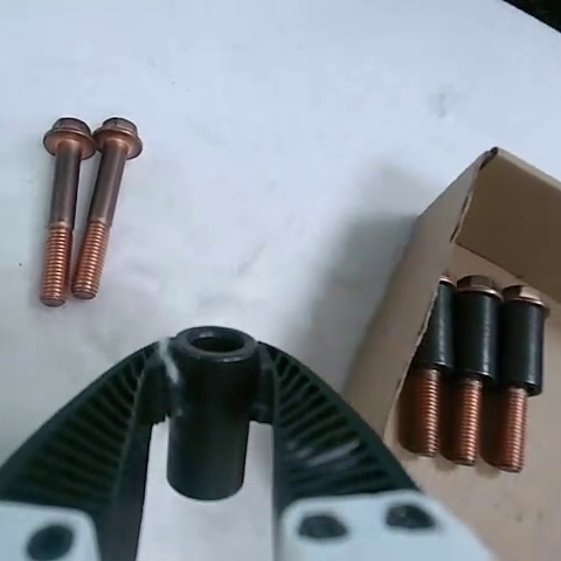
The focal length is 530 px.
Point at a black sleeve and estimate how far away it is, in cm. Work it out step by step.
Pixel: (213, 426)
Opposite edges: (213, 327), (213, 500)
Apparent size = 500 - 327 = 173 px
True size ≈ 4.2 cm
Distance = focal length × true size / apparent size = 530 × 4.2 / 173 = 12.9 cm
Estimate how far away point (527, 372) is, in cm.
20.5
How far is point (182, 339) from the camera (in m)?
0.125
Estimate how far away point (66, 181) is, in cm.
20.8
